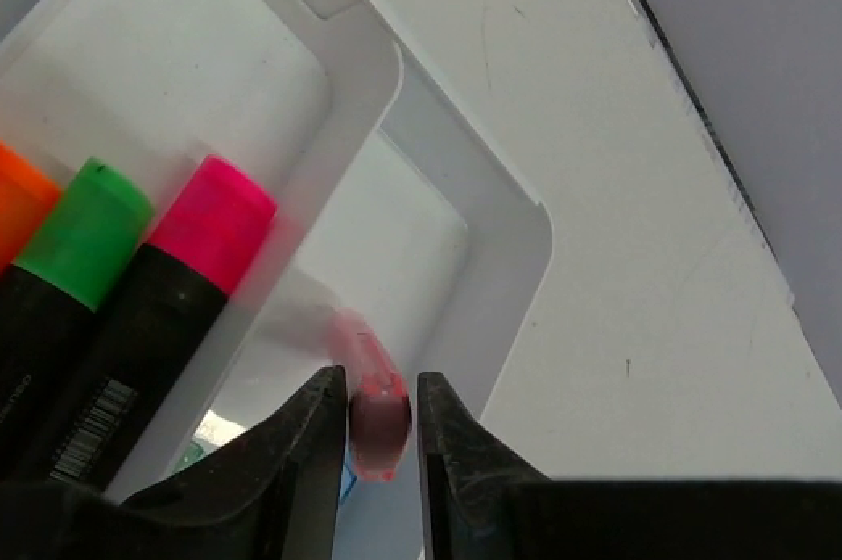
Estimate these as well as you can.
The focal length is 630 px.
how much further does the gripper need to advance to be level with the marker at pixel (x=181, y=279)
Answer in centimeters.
around 3.3 centimeters
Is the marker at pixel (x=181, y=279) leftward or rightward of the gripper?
left
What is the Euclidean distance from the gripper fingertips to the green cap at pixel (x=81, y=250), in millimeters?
around 79 millimeters
